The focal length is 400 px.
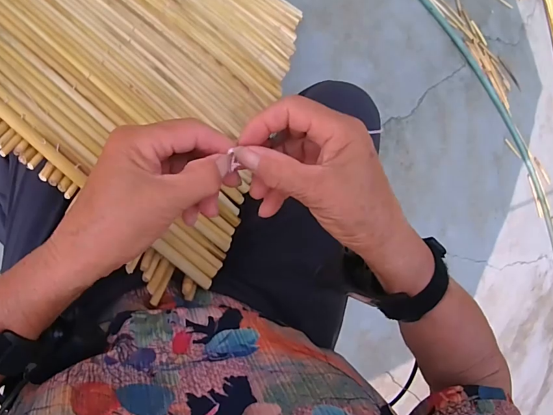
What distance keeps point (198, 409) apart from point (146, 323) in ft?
0.316

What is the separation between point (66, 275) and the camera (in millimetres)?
195

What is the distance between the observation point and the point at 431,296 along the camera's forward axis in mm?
267

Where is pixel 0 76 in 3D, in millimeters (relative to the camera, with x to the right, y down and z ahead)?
(-200, -101, 234)

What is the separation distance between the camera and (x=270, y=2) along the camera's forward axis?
710 mm

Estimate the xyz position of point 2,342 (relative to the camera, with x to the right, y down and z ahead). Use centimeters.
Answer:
(-16.1, 8.4, 19.0)

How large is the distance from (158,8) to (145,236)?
1.196ft

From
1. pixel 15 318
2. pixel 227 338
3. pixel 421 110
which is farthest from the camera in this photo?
pixel 421 110

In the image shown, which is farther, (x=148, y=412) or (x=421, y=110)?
(x=421, y=110)

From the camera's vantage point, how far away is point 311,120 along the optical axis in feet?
0.764

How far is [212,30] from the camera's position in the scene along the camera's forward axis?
510mm

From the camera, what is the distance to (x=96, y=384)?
8.28 inches

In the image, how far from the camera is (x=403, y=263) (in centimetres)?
24.9

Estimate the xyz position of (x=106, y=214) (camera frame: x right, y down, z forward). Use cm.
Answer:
(-8.7, 0.4, 19.3)

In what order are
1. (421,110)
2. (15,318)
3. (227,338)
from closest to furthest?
1. (15,318)
2. (227,338)
3. (421,110)

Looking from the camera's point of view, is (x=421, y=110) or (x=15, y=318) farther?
(x=421, y=110)

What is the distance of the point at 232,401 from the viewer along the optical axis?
0.740 feet

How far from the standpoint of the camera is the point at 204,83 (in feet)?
1.463

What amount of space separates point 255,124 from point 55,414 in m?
0.215

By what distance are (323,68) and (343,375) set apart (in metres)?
0.732

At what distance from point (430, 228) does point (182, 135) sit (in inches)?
36.54

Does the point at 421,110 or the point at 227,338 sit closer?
the point at 227,338

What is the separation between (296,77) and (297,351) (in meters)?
0.677
